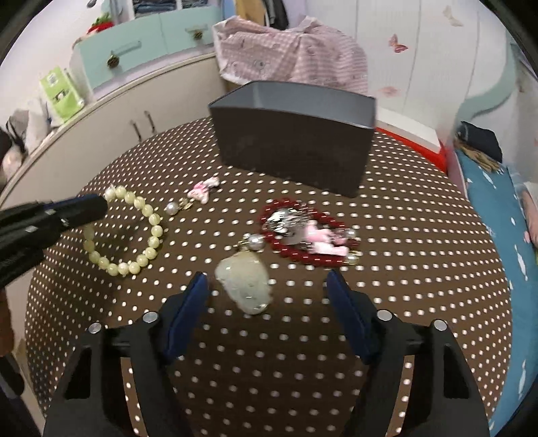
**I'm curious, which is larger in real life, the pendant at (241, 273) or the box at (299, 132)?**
The box.

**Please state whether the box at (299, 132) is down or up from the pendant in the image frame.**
Up.

